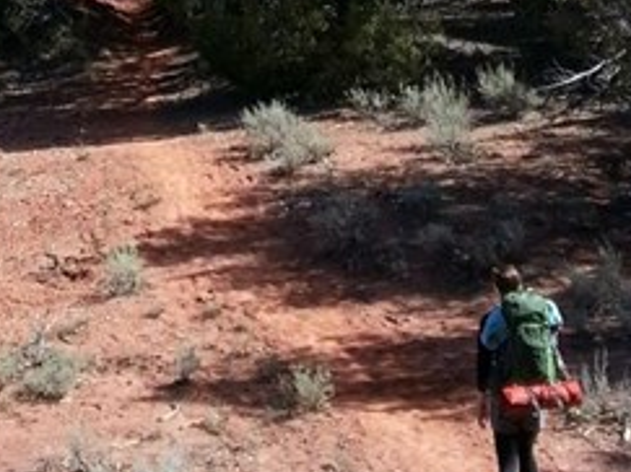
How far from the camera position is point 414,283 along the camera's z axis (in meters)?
12.0

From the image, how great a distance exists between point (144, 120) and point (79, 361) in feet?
24.5

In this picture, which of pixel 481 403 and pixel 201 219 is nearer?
pixel 481 403

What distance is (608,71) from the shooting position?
13663 mm

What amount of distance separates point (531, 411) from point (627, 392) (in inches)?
75.8

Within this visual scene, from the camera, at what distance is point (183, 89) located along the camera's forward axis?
771 inches

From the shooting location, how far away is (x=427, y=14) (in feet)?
58.9

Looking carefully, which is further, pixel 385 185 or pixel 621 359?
pixel 385 185

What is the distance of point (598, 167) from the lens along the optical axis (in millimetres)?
14191

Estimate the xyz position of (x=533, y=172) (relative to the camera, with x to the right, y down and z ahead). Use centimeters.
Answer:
(194, -58, 1396)

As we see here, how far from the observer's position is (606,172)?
14.1 m

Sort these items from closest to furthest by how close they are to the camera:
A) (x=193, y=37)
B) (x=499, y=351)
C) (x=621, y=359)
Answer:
(x=499, y=351)
(x=621, y=359)
(x=193, y=37)

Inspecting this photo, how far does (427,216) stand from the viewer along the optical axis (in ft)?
42.2

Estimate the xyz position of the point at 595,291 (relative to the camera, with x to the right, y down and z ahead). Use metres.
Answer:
(1.98, 0.39, 11.19)

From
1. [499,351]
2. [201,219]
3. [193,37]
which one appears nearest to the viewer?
[499,351]

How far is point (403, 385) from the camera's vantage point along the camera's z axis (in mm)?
10311

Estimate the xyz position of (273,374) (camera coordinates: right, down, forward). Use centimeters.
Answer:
(-29, 95, 1049)

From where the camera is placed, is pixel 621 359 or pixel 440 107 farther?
pixel 440 107

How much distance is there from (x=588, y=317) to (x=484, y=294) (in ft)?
3.38

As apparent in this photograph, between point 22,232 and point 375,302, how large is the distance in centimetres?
366

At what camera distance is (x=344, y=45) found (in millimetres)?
16784

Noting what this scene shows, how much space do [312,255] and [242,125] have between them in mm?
4023

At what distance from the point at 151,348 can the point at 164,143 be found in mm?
4936
